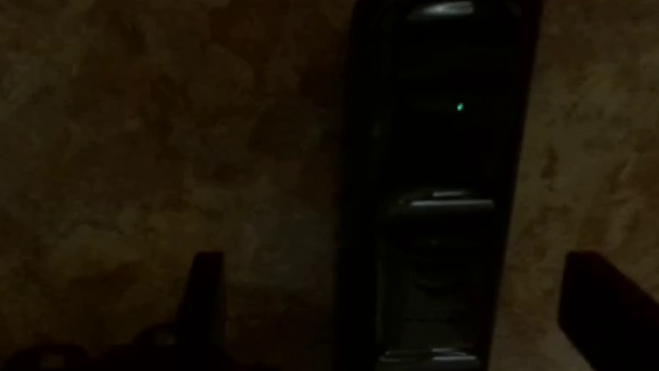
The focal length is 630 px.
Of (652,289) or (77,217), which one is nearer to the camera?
(77,217)

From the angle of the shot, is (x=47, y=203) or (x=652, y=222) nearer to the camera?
(x=47, y=203)

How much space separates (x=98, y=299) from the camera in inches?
7.77

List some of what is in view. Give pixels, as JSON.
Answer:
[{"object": "black remote", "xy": [440, 170]}]

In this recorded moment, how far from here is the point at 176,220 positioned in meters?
0.189

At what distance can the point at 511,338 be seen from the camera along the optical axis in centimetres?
21.9

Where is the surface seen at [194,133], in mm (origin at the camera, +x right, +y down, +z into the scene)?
(-39, -15, 178)

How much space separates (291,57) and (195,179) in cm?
4.6

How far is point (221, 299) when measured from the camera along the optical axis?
142mm

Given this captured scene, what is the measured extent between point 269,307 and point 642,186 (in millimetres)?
121

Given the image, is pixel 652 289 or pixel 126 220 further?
pixel 652 289

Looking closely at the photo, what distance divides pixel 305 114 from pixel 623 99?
0.091m

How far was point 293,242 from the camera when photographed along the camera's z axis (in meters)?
0.196

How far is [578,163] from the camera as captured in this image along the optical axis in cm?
19.4

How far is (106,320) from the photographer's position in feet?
0.658

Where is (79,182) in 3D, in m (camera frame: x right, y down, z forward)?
(-0.074, -0.001, 0.181)

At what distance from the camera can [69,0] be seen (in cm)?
16.0

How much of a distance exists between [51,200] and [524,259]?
148 millimetres
